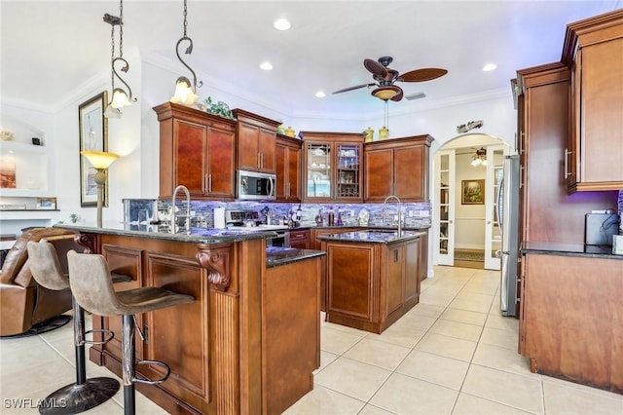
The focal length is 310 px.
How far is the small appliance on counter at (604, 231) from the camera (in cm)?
260.0
